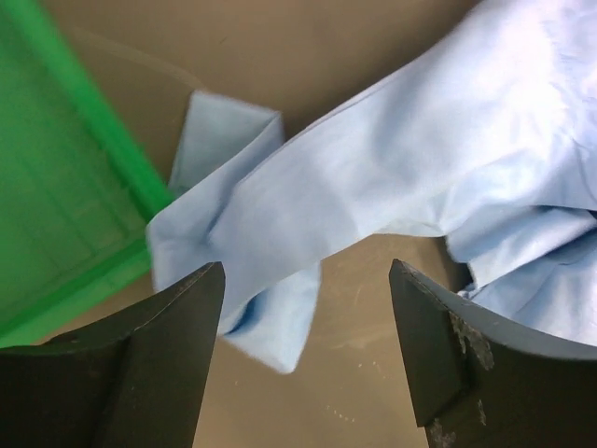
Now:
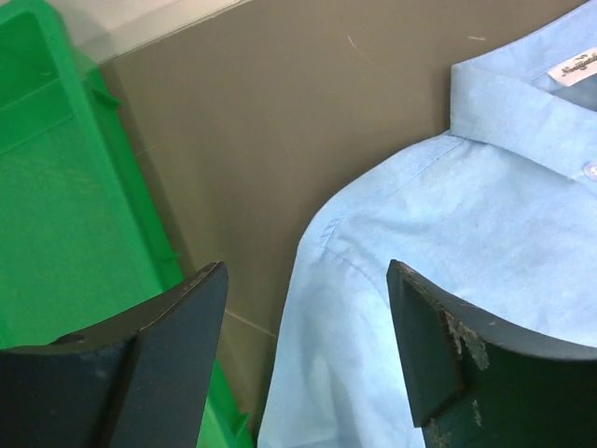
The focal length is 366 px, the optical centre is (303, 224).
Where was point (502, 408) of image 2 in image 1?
on the gripper
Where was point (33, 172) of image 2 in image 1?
out of view
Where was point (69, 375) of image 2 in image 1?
on the gripper
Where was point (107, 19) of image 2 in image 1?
out of view
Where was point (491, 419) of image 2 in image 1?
on the gripper
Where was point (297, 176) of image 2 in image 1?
out of view
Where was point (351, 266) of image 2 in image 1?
out of view
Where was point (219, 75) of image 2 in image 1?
out of view
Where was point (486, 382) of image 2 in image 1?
on the gripper
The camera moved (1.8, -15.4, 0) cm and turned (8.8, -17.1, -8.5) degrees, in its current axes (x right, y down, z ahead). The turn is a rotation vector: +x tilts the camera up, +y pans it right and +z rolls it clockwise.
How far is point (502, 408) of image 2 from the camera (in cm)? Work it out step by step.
Same point in image 1: it moves with the camera, so can't triangulate
Estimated depth ~ 6.2 cm
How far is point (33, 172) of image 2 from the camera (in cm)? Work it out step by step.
Same point in image 1: out of view, so can't triangulate
Estimated depth ~ 28.2 cm
